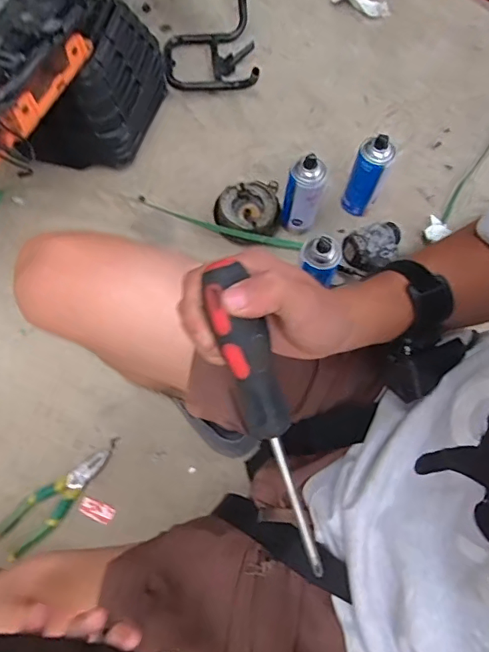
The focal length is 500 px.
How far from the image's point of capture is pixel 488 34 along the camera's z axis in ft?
4.080

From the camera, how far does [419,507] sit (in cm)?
37.2

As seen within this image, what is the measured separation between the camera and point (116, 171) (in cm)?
102.6

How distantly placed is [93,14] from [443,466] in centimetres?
85.9

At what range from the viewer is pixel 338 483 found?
418mm

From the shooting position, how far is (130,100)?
3.071 feet

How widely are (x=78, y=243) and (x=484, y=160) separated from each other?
94.3 cm

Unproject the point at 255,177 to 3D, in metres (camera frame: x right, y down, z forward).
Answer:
(0.023, -0.313, 1.060)

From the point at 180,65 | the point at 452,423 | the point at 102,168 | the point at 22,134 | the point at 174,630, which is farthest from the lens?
the point at 180,65

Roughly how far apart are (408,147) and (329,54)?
1.099 feet

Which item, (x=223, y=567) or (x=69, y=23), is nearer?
(x=223, y=567)

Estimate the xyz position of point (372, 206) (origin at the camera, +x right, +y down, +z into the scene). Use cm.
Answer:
(25.4, -23.8, 100.1)

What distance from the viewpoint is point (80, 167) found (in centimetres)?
103.9

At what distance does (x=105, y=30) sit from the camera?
0.859m

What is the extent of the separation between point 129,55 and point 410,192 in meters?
0.609

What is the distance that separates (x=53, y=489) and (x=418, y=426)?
23.82 inches

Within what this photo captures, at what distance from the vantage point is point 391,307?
34.5cm

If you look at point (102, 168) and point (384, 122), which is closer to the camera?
point (102, 168)

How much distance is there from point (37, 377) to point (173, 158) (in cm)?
51.8

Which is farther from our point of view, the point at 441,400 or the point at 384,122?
the point at 384,122

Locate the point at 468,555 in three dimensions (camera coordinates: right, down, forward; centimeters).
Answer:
(14.7, 15.0, 32.9)

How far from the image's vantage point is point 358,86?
45.71 inches

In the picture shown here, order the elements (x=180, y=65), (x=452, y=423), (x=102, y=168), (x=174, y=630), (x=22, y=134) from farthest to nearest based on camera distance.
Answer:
1. (x=180, y=65)
2. (x=102, y=168)
3. (x=22, y=134)
4. (x=174, y=630)
5. (x=452, y=423)
